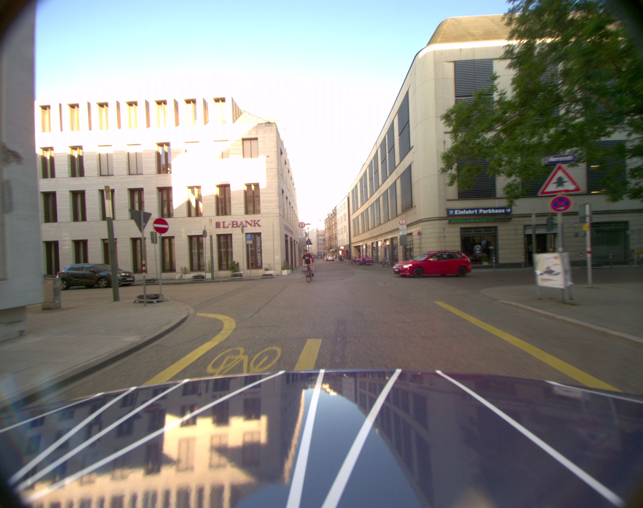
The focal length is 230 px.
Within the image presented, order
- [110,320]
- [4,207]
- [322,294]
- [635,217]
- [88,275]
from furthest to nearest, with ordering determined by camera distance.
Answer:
1. [635,217]
2. [88,275]
3. [322,294]
4. [110,320]
5. [4,207]

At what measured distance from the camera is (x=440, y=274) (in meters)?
13.5

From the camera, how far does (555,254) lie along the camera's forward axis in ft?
60.0

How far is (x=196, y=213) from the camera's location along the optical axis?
737 inches

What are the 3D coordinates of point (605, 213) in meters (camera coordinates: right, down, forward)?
(22.22, -3.39, 17.73)

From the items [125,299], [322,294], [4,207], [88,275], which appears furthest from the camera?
[88,275]

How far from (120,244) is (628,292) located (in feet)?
91.8

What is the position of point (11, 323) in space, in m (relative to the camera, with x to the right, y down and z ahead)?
(-5.89, 1.27, 4.27)

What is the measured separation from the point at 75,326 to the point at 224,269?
16826mm

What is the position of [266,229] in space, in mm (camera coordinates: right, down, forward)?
(-4584, -2227, 18302)

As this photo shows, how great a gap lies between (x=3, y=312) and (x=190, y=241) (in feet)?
51.4

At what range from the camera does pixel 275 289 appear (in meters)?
11.1

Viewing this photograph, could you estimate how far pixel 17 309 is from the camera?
14.0 ft

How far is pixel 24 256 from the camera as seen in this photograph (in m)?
4.36

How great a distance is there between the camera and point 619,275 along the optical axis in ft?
35.4

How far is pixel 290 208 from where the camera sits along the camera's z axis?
2614 cm

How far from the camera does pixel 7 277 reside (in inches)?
163

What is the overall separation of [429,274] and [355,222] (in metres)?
39.5

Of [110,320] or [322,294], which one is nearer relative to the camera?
[110,320]

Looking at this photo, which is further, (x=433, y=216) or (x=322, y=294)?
(x=433, y=216)

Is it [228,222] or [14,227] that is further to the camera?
[228,222]

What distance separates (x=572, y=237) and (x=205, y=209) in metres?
29.4

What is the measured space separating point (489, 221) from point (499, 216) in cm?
78
